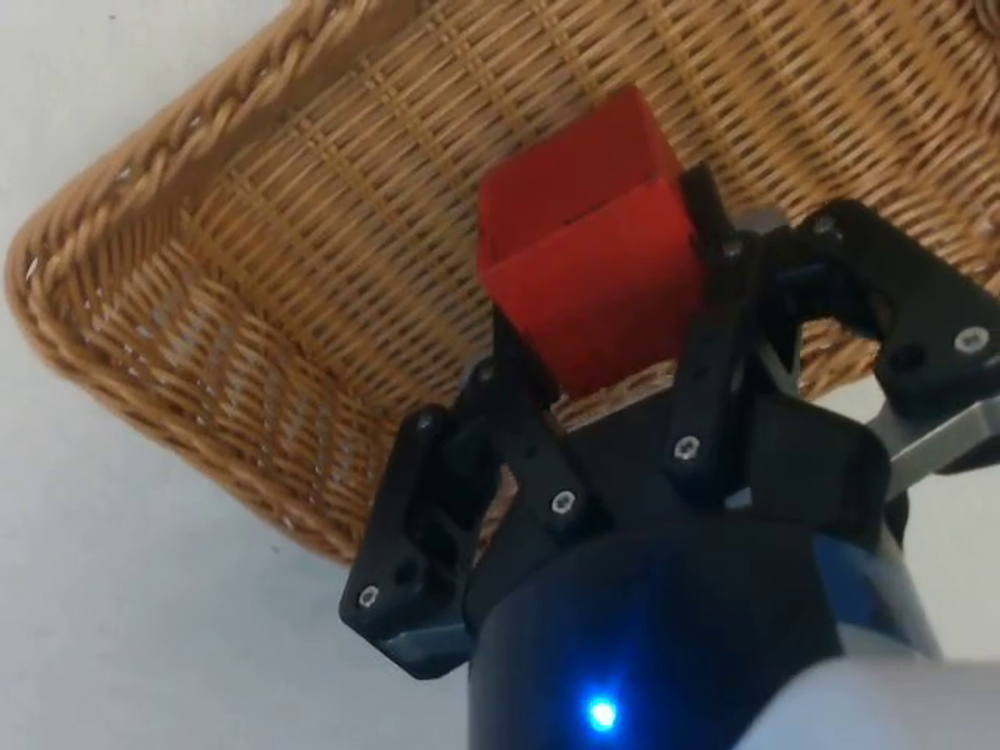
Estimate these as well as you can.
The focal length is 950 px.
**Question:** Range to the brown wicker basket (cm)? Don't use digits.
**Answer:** Thirty-two centimetres

